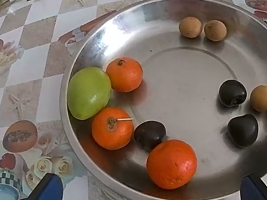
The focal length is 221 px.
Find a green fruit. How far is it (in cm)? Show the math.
Pixel: (89, 93)
Opposite edges: (66, 93), (111, 93)
Apparent span = 111 - 66 = 45 px
True span ≈ 3.9 cm
Depth = focal length * true span / apparent span = 221 * 3.9 / 45 = 19.2 cm
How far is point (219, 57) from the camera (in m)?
0.23
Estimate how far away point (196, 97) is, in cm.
21.5
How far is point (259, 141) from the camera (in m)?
0.18
